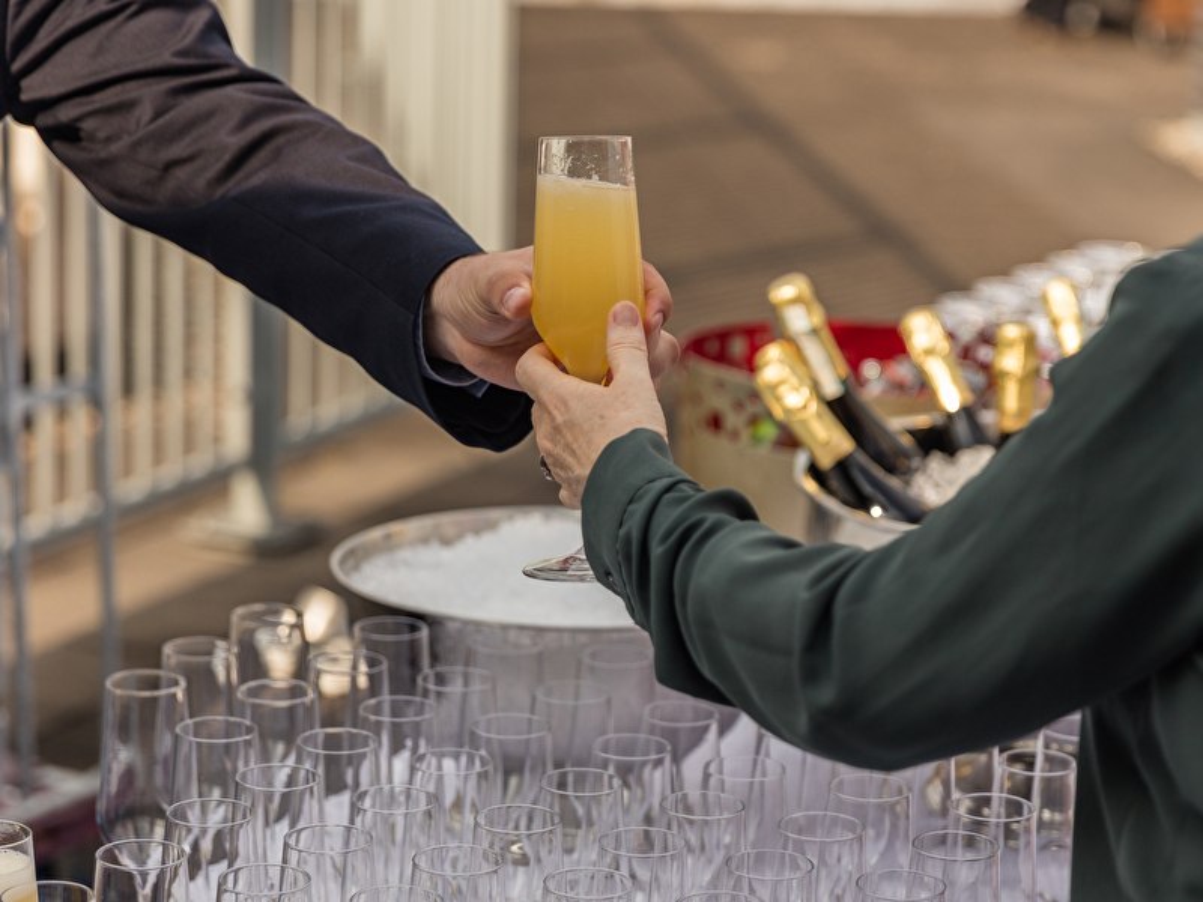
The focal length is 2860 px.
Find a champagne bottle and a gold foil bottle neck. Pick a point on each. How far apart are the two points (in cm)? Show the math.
Champagne bottle: at (836, 375), depth ≈ 217.2 cm
Gold foil bottle neck: at (800, 403), depth ≈ 203.8 cm
Gap across the image ≈ 4.4 cm
Depth gap = 217.2 − 203.8 = 13.4 cm
Distance = √(gap across the image² + depth gap²) = √(4.4² + 13.4²) = 14.1 cm
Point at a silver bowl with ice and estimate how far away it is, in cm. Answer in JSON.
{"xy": [483, 581], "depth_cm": 190.2}
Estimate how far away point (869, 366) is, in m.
2.46
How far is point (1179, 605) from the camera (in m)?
1.26
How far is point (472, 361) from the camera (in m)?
1.76
